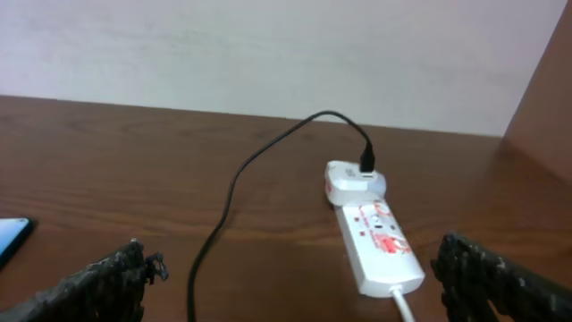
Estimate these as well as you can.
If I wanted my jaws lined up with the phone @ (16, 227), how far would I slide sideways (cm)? Left by 27.6 cm
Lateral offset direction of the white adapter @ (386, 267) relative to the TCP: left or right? Right
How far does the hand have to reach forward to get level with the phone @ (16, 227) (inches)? Around 6.5 in
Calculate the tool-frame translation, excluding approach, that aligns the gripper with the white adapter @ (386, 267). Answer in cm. Right by 9.9 cm, down by 14.0 cm
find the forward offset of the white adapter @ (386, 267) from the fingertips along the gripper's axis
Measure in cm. Around 13.9 cm
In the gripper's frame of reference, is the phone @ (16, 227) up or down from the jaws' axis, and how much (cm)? Down by 11.5 cm
